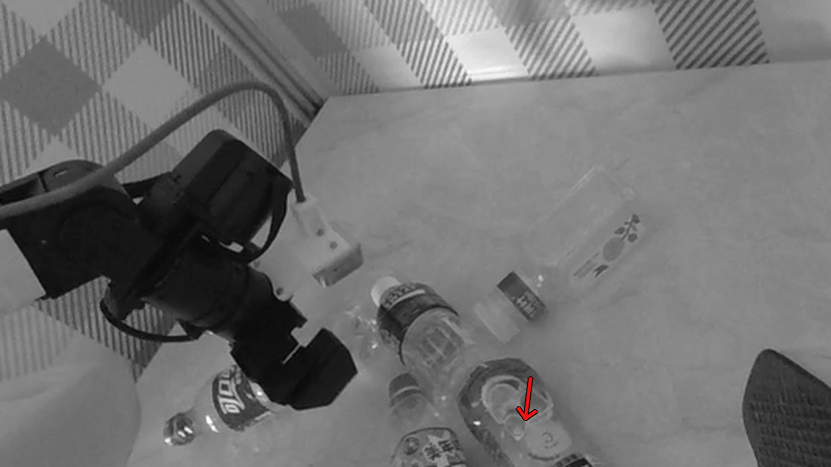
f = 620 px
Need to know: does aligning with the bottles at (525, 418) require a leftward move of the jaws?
No
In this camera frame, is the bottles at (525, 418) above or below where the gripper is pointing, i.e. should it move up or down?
Down
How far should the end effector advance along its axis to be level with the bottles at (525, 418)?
0.22 meters
